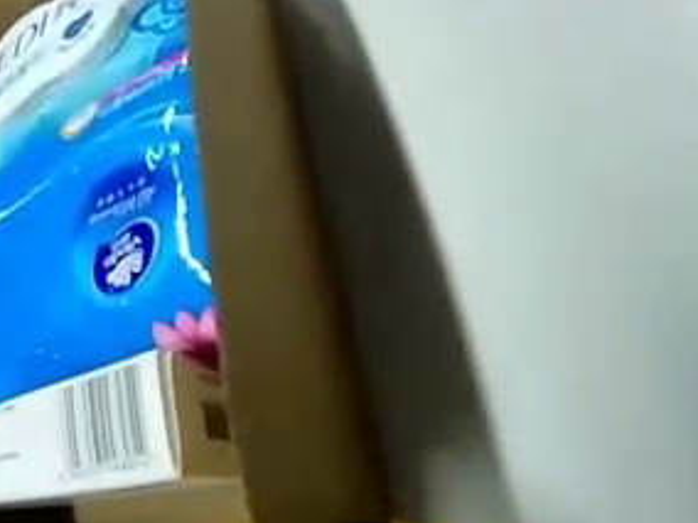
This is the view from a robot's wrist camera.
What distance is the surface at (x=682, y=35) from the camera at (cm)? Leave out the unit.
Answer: 15.8
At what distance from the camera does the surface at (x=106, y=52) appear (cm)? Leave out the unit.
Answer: 16.9
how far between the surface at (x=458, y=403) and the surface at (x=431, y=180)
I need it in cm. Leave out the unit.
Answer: 7.3
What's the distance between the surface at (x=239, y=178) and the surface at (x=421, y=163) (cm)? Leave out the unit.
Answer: 7.7
